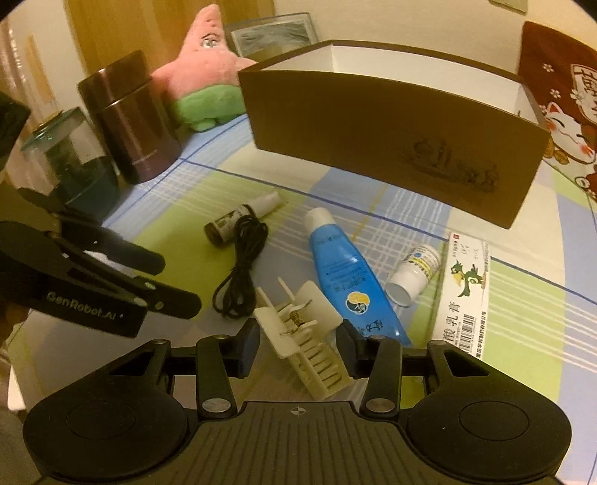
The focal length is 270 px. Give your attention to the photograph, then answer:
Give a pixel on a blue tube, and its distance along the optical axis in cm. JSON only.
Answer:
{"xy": [343, 276], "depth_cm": 20.1}

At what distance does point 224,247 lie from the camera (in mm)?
262

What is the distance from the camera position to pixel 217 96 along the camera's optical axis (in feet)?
1.26

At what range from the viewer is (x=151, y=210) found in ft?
1.05

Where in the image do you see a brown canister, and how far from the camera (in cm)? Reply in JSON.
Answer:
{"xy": [131, 119], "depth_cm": 29.7}

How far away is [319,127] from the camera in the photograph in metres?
0.28

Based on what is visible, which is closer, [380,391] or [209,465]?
[209,465]

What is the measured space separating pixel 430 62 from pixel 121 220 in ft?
1.70

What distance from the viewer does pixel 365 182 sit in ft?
0.97

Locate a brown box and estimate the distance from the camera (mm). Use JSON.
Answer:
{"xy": [392, 123], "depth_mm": 230}

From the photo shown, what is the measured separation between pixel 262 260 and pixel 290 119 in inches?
6.83

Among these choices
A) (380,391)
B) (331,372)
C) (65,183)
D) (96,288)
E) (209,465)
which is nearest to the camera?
(209,465)

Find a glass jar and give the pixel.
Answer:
[71, 164]

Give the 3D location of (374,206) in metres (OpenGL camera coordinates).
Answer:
(0.077, 0.052, -0.272)

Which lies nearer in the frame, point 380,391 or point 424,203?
point 380,391

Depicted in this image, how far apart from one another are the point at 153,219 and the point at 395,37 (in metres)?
0.60

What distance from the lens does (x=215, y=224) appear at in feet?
0.81

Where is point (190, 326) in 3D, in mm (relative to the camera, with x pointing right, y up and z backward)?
(-87, -56, -210)

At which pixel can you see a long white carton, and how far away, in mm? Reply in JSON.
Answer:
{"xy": [466, 291], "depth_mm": 171}

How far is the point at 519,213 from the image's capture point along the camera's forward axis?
238mm

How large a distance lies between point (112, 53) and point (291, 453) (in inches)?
21.09

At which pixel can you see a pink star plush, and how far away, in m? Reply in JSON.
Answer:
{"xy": [203, 75], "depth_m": 0.356}

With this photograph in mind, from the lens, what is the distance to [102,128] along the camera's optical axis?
0.29 metres
